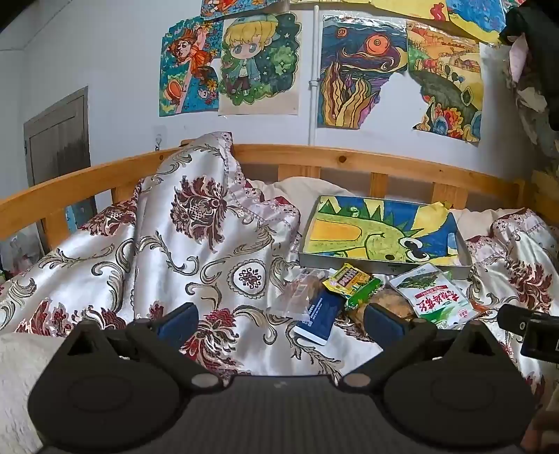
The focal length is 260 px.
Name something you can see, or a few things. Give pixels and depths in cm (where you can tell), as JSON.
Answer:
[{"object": "shallow grey tray", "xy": [384, 267], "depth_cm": 45.9}, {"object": "white-and-green pouch", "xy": [433, 297], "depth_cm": 34.3}, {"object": "wooden bed rail", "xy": [349, 161], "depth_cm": 66.7}, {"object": "yellow packet", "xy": [345, 277], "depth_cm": 41.9}, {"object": "clear wrapper", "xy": [297, 290]}, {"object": "dark blue box", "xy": [320, 314], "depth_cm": 34.8}]

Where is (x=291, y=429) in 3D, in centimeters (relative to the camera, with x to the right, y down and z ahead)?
(0.2, 3.9, 4.3)

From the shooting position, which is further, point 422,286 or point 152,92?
point 152,92

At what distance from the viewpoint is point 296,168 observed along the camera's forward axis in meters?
0.71

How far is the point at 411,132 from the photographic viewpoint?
64.9cm

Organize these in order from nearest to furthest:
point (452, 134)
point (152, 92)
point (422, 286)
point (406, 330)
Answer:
point (406, 330)
point (422, 286)
point (452, 134)
point (152, 92)

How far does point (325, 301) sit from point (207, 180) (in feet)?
1.13

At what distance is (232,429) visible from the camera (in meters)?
0.04

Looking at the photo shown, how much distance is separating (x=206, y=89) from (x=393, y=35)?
623 mm

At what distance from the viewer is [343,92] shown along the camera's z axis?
64.8 cm

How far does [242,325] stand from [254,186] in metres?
0.43

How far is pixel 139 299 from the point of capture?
25.7cm

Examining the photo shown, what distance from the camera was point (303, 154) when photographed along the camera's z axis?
27.21 inches

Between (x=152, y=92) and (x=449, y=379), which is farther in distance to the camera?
(x=152, y=92)

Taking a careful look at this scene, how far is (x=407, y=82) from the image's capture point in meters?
0.59

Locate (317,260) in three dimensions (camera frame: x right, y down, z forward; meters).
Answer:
(0.071, 0.034, 0.496)

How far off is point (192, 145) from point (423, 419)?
65.1cm

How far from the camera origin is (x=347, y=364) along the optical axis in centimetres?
27.9
